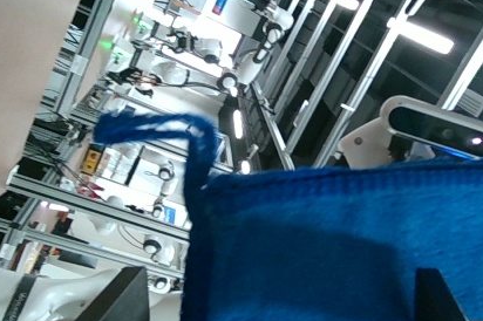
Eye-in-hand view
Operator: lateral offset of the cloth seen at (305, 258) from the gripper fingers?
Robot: Right by 0.9 cm
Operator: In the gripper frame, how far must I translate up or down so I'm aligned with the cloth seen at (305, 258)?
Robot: Up by 2.1 cm
